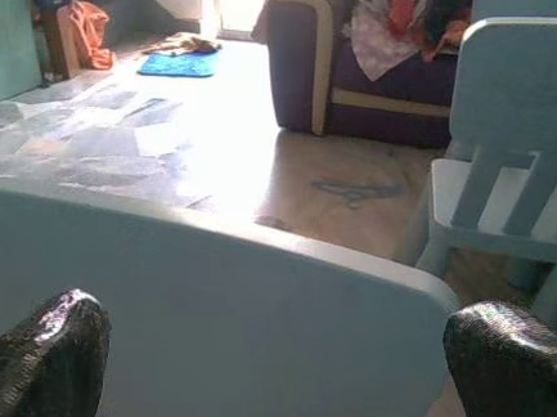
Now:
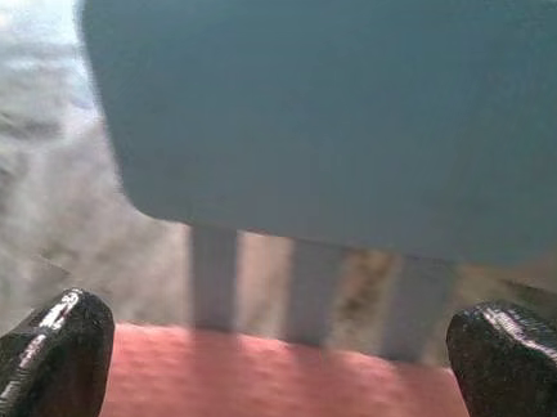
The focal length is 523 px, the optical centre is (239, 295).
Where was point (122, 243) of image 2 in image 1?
hidden
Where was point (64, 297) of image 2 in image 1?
on the gripper
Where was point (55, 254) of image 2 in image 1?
hidden
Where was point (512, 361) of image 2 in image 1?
on the gripper
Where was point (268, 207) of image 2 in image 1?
[118, 399]
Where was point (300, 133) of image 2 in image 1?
[137, 340]
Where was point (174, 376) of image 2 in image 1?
out of view
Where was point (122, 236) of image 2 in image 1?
hidden
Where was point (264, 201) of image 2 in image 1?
[114, 393]
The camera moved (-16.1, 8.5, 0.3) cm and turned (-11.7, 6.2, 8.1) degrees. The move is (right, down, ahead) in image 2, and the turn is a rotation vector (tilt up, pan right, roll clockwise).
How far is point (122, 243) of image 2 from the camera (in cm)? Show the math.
Match in image 1: hidden, so can't triangulate
Depth: about 103.7 cm
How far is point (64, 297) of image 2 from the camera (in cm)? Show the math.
Match in image 1: it moves with the camera, so can't triangulate
Depth: about 8.9 cm
